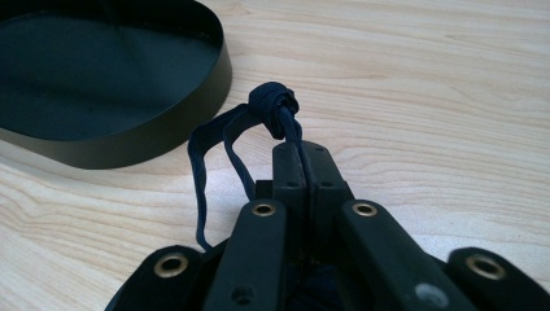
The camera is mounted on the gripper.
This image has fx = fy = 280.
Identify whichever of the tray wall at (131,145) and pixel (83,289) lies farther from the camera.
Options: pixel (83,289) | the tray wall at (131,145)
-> the tray wall at (131,145)
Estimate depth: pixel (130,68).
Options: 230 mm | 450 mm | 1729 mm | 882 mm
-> 230 mm
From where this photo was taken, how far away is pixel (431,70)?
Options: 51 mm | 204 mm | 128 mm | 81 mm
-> 204 mm
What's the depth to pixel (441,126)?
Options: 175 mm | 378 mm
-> 175 mm
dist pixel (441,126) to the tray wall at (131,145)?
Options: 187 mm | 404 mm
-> 187 mm
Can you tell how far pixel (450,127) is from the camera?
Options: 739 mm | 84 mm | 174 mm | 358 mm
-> 174 mm
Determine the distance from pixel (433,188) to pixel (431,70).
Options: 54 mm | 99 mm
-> 99 mm
